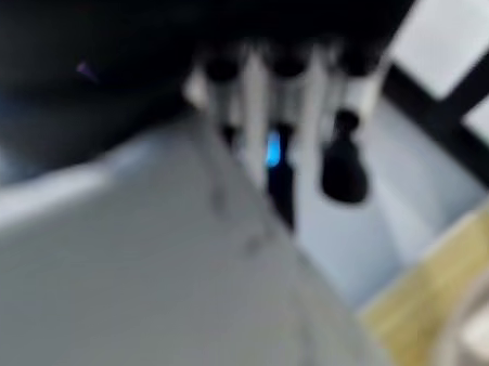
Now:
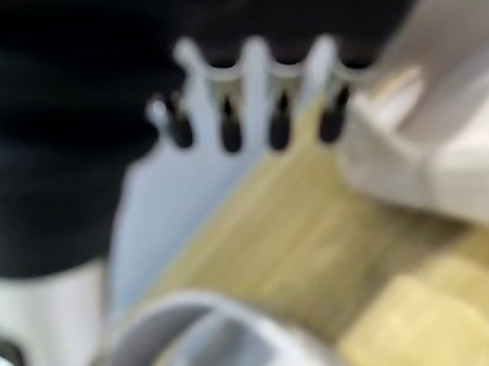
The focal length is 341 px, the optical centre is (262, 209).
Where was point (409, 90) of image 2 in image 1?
[482, 342]
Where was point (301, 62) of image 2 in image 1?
on the gripper
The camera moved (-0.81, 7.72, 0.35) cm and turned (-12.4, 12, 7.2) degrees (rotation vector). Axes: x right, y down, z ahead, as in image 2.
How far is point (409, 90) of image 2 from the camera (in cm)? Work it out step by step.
Same point in image 1: (482, 342)
Lens distortion: small
With the camera's turn undone = (482, 342) rotated by (12.4, -12, -7.2) degrees = (392, 234)
Disparity in y = 234 - 90 = 144 px
Pixels from centre = 234 - 209 = 25 px
Depth = (focal length * move down - pixels from centre * move ahead) / disparity = (341 * 7.72 - 25 * 0.35) / 144 = (2632.52 - 8.75) / 144 = 2623.77 / 144 = 18.2 cm
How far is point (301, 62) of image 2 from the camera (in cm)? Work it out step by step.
Same point in image 1: it moves with the camera, so can't triangulate
Depth ≈ 10.3 cm
